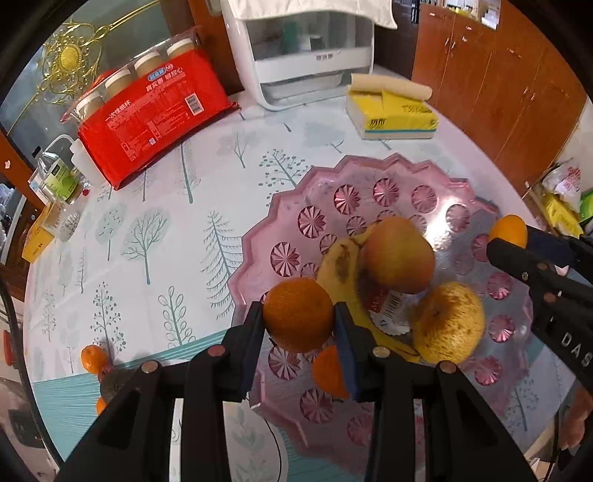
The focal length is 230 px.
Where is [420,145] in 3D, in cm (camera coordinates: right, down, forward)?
(20.7, -17.4, 30.4)

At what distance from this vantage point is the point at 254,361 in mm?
88

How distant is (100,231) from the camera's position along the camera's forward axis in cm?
30.2

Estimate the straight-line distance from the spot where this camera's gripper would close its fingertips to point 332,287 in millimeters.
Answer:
57

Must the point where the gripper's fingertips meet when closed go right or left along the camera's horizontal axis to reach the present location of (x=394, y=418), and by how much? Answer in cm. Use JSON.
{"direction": "right", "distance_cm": 2.9}

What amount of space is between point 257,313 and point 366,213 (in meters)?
0.159

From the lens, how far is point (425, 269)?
16.1cm

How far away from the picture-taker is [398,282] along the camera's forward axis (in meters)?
0.162

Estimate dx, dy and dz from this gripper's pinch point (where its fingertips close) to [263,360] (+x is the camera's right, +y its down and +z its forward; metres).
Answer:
(-0.022, 0.041, 0.015)

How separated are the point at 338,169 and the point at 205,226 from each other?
175mm

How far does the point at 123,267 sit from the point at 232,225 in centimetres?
18.0

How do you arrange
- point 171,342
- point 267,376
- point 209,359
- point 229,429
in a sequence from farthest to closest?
point 171,342 → point 229,429 → point 267,376 → point 209,359

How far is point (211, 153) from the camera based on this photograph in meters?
0.339

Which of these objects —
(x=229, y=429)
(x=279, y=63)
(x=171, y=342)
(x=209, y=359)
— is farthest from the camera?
(x=279, y=63)

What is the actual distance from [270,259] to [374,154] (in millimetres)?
233

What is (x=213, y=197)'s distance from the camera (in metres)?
0.293

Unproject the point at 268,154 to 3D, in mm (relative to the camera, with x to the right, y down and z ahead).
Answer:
(-40, -145, 319)

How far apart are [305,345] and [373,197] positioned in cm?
16.6

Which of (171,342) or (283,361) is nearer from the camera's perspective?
(283,361)

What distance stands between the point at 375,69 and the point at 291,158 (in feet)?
9.523

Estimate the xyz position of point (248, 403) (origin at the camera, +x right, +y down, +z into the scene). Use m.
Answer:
(-0.045, 0.146, 0.181)

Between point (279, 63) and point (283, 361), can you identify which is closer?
point (283, 361)

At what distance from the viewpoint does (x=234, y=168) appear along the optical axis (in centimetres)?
31.4

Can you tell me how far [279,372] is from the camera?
0.477ft

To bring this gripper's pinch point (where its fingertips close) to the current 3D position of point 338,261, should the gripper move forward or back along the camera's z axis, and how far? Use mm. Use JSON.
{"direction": "forward", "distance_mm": 57}

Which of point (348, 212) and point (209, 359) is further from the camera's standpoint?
point (348, 212)

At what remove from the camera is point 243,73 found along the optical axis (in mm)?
332
